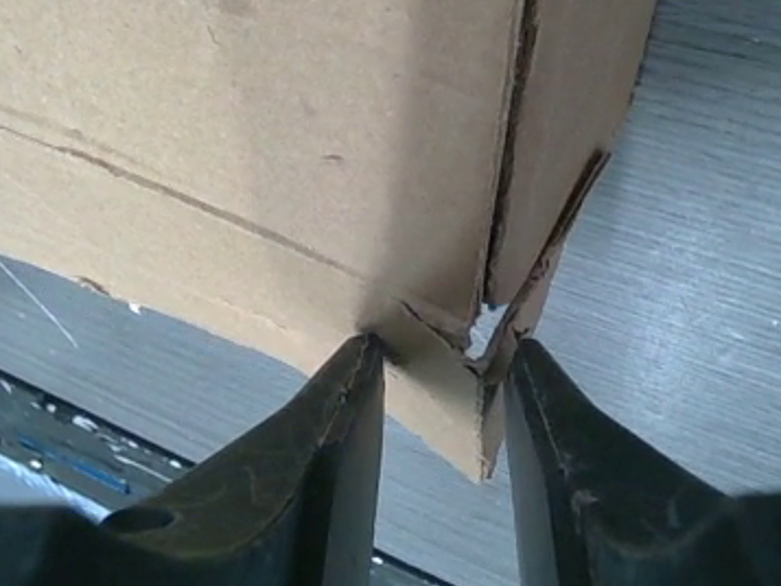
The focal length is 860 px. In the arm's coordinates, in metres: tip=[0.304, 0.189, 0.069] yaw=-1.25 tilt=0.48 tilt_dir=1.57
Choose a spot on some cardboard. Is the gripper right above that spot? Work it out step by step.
Cardboard: pixel (239, 16)
Where the gripper would land: (437, 346)
Error right in the image: about -0.026 m
Error up in the image: about 0.059 m
Image right, in the arm's axes = (cos(yaw), sin(yaw)) = (cos(-1.25), sin(-1.25)) = (0.315, -0.949)
Image up, in the arm's axes = (-sin(yaw), cos(yaw)) = (0.949, 0.315)
Move = error right * image right + error up * image up = -0.026 * (0.315, -0.949) + 0.059 * (0.949, 0.315) = (0.048, 0.043) m
Target = tip + move = (0.304, 0.189) + (0.048, 0.043) = (0.352, 0.232) m
Distance to move = sqrt(0.048^2 + 0.043^2) = 0.064 m
Lined up (within 0.02 m)? 0.064 >= 0.02, so no
